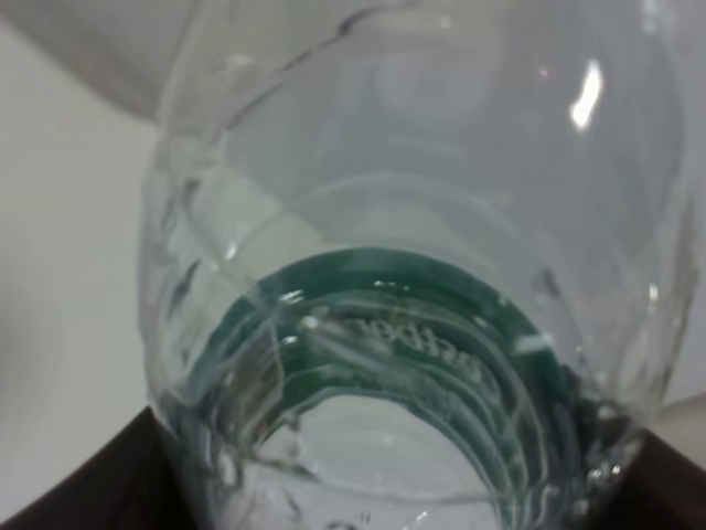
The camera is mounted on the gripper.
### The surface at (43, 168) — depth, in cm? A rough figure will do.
31cm

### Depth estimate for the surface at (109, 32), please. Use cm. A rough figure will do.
36cm

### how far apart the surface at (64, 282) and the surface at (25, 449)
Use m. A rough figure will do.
0.07m

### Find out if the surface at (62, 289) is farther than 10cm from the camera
Yes

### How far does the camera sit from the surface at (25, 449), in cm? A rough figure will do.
27cm

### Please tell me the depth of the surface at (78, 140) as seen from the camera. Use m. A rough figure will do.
0.33m

